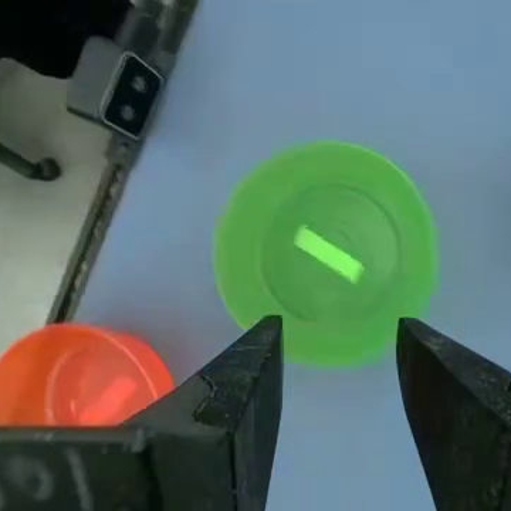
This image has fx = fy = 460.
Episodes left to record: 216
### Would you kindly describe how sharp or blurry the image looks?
The image is somewhat soft and blurry.

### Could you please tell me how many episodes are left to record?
216 episodes

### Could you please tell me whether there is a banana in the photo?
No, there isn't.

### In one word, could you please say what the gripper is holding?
Nothing

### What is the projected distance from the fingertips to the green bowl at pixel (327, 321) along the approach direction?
14.7cm

